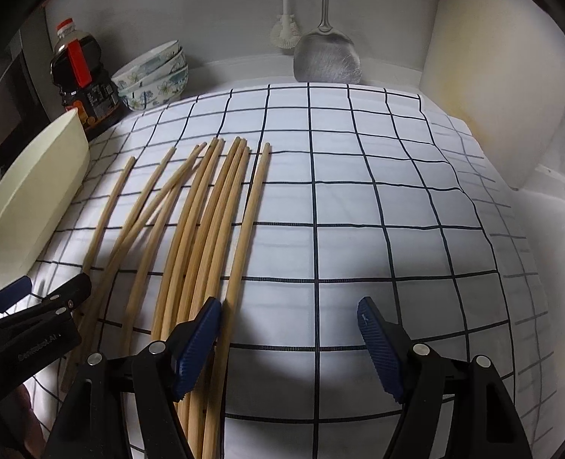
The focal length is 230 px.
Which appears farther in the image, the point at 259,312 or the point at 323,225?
the point at 323,225

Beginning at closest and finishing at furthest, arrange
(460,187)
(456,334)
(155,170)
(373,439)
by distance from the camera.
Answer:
1. (373,439)
2. (456,334)
3. (460,187)
4. (155,170)

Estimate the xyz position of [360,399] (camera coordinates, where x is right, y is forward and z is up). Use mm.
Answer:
(39, 88, -84)

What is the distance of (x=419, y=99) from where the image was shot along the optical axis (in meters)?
0.224

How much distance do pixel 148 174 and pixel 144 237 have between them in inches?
3.11

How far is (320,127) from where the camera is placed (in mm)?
219

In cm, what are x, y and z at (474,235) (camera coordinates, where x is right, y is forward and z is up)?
(14.9, 13.5, -0.2)

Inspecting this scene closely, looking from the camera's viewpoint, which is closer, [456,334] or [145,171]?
[456,334]

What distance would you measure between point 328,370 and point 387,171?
0.157 meters

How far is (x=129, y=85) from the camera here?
224 mm

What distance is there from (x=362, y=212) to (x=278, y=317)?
91mm

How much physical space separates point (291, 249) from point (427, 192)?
0.123m

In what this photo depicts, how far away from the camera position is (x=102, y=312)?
119mm

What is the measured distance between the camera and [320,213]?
0.156 meters

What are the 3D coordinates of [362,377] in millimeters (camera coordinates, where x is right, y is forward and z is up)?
(40, 96, -74)

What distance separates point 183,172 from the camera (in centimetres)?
18.4

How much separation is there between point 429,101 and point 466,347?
38.7 centimetres

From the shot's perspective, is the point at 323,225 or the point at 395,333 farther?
the point at 323,225

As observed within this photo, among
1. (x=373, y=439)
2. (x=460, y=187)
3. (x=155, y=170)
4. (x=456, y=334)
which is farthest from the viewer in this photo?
(x=155, y=170)

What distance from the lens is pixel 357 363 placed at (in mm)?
100

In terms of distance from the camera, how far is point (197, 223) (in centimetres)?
15.7

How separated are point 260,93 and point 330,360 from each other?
0.901ft

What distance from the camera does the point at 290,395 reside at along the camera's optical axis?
0.093m
